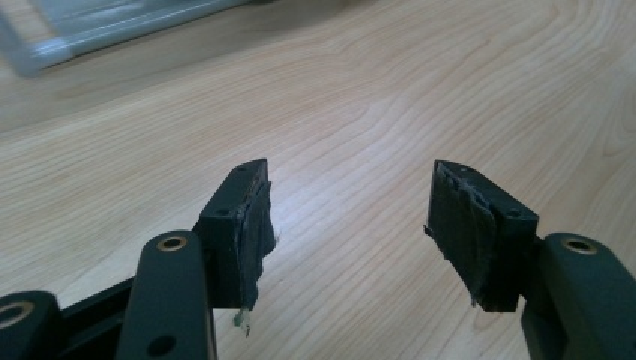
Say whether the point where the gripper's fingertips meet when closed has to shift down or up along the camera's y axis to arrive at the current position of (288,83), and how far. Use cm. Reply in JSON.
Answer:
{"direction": "up", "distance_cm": 6.4}

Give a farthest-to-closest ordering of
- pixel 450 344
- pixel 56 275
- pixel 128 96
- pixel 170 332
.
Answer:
pixel 128 96, pixel 450 344, pixel 56 275, pixel 170 332

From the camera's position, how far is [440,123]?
222 mm

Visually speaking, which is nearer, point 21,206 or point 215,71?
point 21,206

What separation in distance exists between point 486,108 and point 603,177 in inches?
3.78

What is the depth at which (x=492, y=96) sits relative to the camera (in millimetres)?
248

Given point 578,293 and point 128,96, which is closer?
point 578,293

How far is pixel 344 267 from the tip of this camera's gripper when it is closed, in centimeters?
6.3

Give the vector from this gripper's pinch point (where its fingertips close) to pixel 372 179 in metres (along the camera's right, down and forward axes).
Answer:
(0.022, -0.002, 0.076)

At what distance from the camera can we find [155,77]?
18.9 cm

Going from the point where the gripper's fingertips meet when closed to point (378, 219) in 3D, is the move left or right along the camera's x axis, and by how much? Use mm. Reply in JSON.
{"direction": "right", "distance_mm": 23}

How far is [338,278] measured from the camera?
15.6 centimetres

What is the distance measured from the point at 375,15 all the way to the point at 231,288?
25.7 centimetres

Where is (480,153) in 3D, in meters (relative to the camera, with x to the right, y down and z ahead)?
(0.108, -0.018, 0.217)

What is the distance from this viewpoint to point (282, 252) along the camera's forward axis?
6.15 inches

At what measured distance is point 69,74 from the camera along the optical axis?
0.582 feet

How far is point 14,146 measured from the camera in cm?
15.2

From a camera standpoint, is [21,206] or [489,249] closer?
[489,249]

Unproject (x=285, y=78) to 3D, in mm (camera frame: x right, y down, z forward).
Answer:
(-21, -65, 210)

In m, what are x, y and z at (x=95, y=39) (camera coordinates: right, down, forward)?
(-0.126, -0.079, 0.183)

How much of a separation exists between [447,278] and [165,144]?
16.3 centimetres

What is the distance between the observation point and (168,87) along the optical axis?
0.615ft

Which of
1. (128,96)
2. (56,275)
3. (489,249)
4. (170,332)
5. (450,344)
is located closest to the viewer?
(170,332)

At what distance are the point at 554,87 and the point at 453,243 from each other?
0.262 metres

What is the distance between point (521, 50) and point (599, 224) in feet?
0.540

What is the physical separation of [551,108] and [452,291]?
0.615 feet

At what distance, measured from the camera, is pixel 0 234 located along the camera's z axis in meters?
0.134
